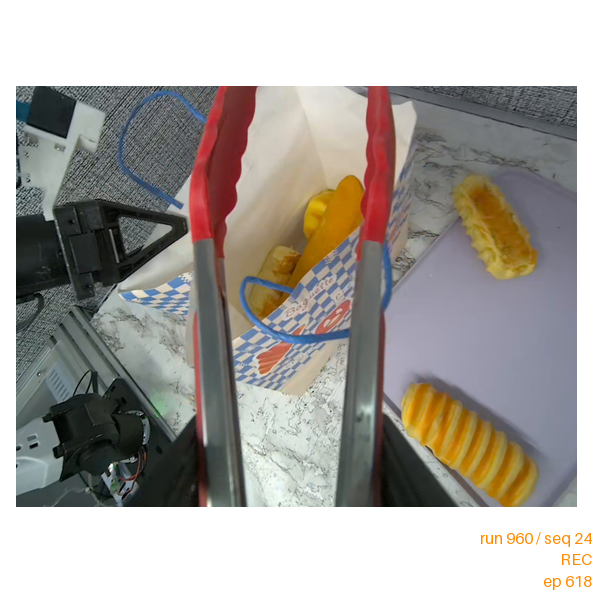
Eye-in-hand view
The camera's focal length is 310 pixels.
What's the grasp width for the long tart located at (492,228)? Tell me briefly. It measures about 0.067 m.
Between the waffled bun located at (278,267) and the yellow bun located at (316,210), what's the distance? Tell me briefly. Roughly 0.097 m in a straight line.
